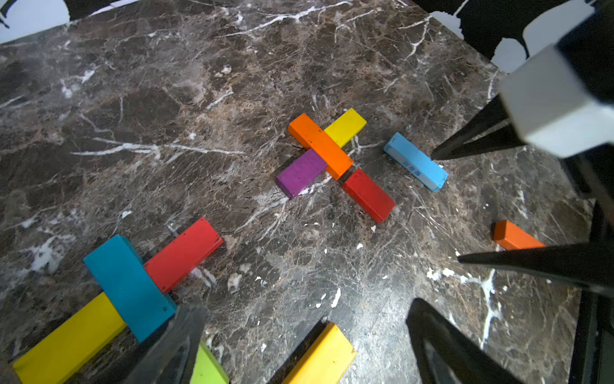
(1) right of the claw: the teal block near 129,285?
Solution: nope
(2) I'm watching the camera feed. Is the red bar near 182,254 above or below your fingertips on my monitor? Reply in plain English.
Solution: The red bar near 182,254 appears above the fingertips in the picture.
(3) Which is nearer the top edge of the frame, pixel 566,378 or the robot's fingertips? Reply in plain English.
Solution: The robot's fingertips are closer to the top edge than pixel 566,378.
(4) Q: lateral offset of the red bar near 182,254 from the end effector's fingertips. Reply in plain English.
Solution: 4.2 inches left, roughly.
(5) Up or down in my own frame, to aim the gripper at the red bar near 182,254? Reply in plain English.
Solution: In the end effector's frame, the vertical direction toward the red bar near 182,254 is down.
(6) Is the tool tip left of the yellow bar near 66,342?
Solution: nope
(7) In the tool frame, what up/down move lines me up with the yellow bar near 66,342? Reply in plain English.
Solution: The up/down move of the end effector in its own frame that lines it up with the yellow bar near 66,342 is 3.1 inches down.
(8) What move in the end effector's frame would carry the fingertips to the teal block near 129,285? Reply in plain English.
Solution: It's 5.5 inches left, 2.4 inches down and 2.4 inches forward in the gripper's frame.
